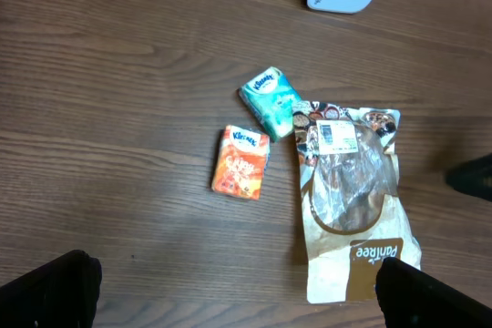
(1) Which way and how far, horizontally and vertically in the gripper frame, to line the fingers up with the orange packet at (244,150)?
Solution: Right 0.4 inches, then down 2.2 inches
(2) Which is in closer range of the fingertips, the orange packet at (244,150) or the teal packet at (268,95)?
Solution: Nearer: the orange packet
